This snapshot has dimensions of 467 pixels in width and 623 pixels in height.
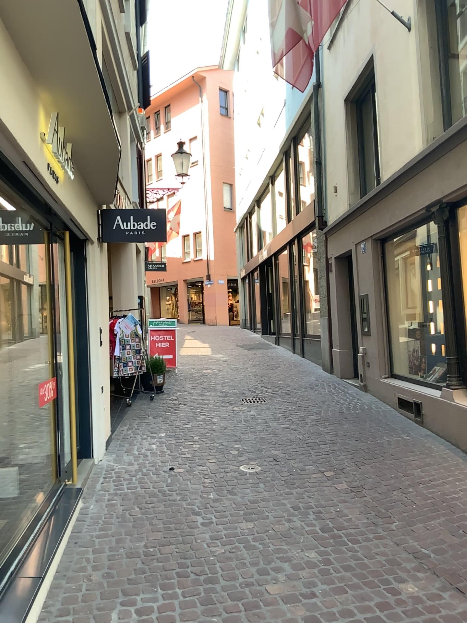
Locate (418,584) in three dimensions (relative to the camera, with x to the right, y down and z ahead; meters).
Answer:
(1.08, 1.61, 3.06)

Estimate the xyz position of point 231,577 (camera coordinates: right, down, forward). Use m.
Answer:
(-0.02, 1.59, 3.10)

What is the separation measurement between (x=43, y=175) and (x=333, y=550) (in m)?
3.03

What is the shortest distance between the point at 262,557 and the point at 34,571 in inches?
54.4

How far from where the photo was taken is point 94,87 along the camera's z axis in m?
3.05

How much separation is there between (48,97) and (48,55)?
444 millimetres

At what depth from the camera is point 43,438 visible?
4324 millimetres

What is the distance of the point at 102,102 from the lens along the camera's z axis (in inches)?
130

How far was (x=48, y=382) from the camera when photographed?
4188mm

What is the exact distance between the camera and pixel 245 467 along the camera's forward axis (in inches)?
197

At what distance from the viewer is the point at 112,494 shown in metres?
4.37

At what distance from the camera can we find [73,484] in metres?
4.38

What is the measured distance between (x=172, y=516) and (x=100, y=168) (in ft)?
9.53

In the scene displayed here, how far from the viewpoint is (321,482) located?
4.62 metres

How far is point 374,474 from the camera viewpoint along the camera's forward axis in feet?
15.7

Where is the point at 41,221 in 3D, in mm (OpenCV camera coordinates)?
(-1509, -689, 4055)
